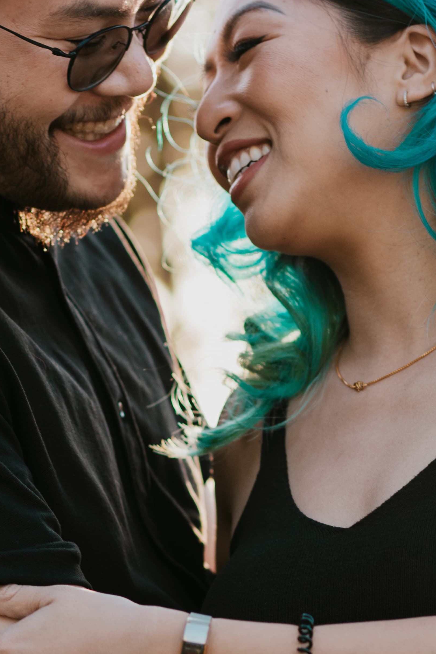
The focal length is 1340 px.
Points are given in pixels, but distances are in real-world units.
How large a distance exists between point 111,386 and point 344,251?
0.58 m

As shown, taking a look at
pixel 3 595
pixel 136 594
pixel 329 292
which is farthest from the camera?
pixel 329 292

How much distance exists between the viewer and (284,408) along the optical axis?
9.98 feet

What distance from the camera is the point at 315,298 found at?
3.16 meters

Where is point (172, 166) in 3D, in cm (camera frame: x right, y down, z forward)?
(-12, -43, 367)

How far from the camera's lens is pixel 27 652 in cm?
209

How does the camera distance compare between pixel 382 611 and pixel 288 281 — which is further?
pixel 288 281

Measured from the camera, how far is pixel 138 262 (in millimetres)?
3586

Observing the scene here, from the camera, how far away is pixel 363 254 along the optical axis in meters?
2.85

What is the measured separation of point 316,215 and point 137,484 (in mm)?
687

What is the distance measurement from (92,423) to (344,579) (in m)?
0.68

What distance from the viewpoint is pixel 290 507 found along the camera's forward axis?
2.64 m

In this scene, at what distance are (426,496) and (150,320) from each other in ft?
4.10

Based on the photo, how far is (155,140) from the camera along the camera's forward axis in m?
3.85

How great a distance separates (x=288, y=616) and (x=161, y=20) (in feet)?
4.45

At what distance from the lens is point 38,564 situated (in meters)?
2.17

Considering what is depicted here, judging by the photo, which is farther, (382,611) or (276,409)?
(276,409)

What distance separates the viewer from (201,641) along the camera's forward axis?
7.01 ft

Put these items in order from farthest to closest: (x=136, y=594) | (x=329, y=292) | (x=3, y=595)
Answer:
(x=329, y=292) → (x=136, y=594) → (x=3, y=595)

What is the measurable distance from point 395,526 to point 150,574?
63cm

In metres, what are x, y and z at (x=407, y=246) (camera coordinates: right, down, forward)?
(0.40, -0.17, 2.83)

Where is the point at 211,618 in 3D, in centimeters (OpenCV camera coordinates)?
(-1, 48, 219)

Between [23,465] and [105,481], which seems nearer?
[23,465]
